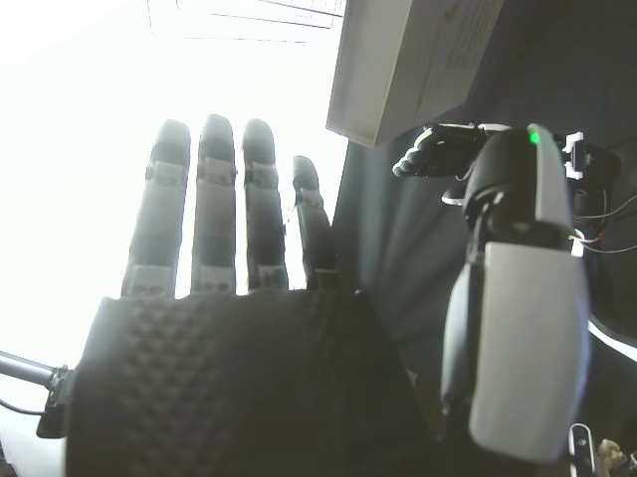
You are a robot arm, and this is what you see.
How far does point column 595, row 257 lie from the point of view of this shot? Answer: About 55.2 cm.
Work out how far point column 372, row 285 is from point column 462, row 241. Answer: About 37.5 cm.
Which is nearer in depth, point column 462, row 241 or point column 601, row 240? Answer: Point column 601, row 240.
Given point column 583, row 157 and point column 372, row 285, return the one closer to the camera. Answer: Point column 583, row 157.
